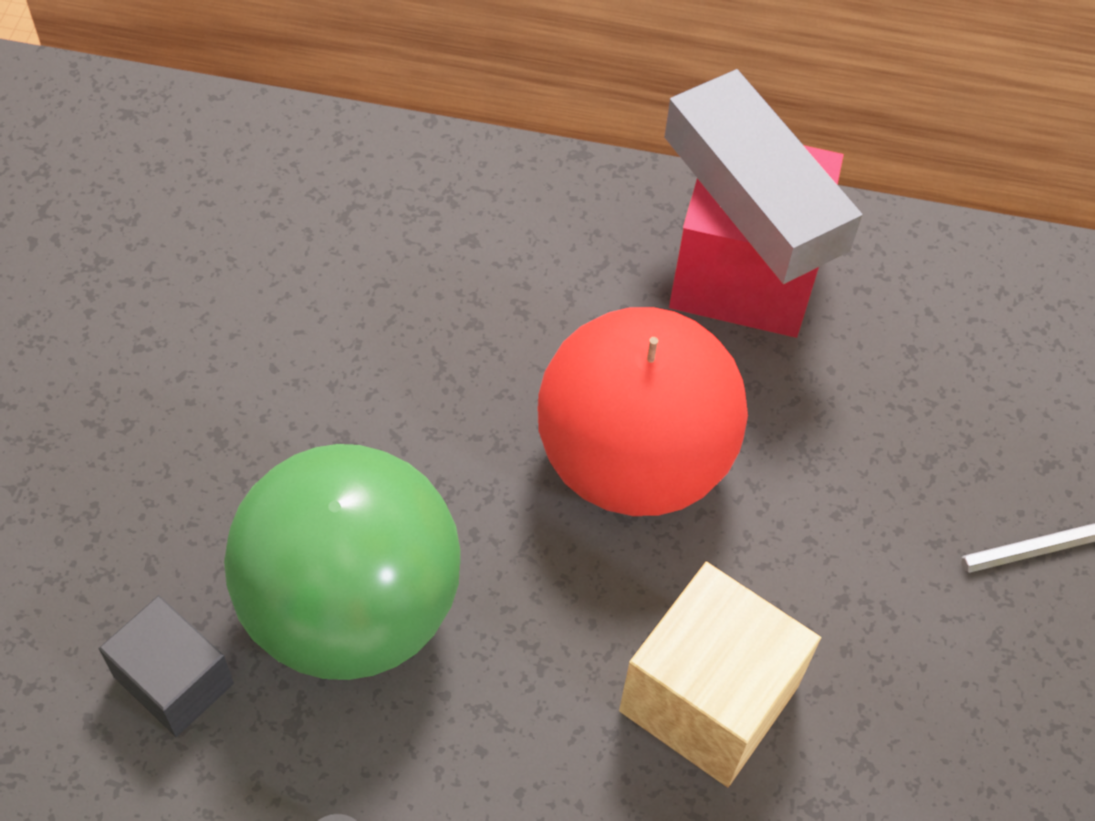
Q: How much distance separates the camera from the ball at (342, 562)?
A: roughly 17.0 inches
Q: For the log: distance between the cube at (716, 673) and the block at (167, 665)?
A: roughly 6.2 inches
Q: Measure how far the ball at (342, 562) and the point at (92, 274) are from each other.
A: roughly 7.3 inches
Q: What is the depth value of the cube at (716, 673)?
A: roughly 17.6 inches
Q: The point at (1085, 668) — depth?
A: roughly 19.5 inches
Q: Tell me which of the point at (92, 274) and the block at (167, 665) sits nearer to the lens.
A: the block at (167, 665)
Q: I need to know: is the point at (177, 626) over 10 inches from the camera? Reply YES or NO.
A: YES
